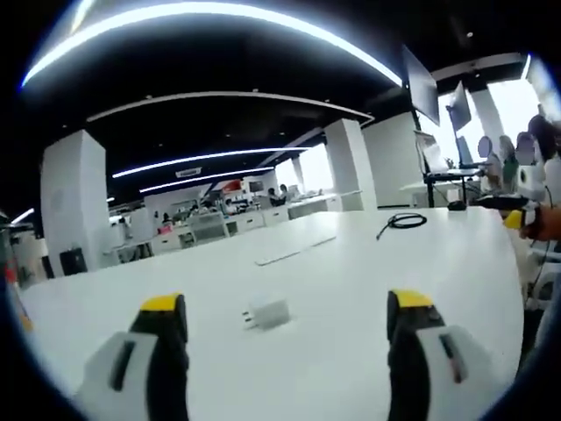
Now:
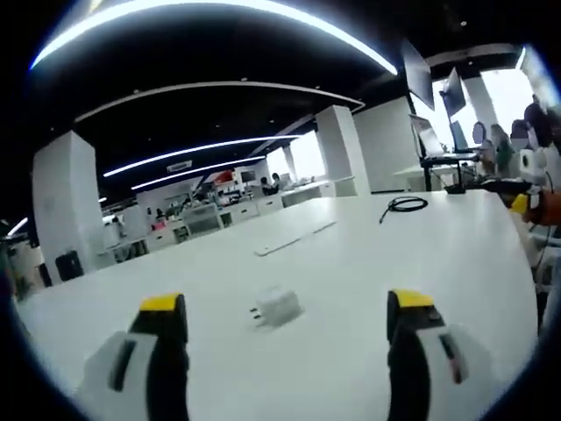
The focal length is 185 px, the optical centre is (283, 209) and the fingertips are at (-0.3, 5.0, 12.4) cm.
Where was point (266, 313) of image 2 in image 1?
[258, 317]
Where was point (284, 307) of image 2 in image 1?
[275, 312]
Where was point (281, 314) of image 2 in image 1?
[272, 318]
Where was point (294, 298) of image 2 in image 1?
[285, 305]
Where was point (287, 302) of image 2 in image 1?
[278, 308]
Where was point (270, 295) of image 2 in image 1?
[264, 301]
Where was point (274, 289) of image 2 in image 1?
[269, 296]
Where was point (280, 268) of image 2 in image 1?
[277, 278]
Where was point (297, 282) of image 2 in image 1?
[292, 292]
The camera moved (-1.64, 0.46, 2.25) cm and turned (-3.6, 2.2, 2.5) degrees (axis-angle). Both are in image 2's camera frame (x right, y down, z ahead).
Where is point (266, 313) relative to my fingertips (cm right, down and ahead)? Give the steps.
Match in image 1: (258, 317)
Lens distortion: too large to triangulate
Estimated depth ≈ 20.8 cm
Right of the camera ≈ -2.2 cm
Down from the camera ≈ 13.2 cm
Offset = (right, down, depth) - fingertips = (-2.2, 13.2, 20.8) - (-0.3, 5.0, 12.4) = (-1.9, 8.2, 8.4) cm
Between the fingers? no
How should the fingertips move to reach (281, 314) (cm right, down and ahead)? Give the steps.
Match in image 1: (272, 318)
Lens distortion: too large to triangulate
Estimated depth ≈ 21.7 cm
Right of the camera ≈ -0.3 cm
Down from the camera ≈ 13.9 cm
Offset = (right, down, depth) - fingertips = (-0.3, 13.9, 21.7) - (-0.3, 5.0, 12.4) = (0.0, 8.9, 9.3) cm
Between the fingers? no
